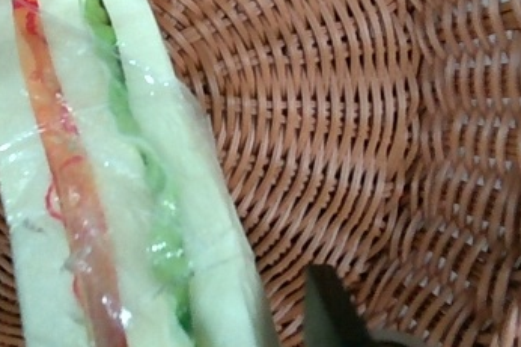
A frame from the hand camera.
- In the wrist image, what vertical offset does the sandwich at x=112, y=234 have from the end effector's pointing axis in inches?
- Up: 1.0 inches.
- The sandwich at x=112, y=234 sideways from the fingers: how far in inches?
- Left: 0.2 inches.
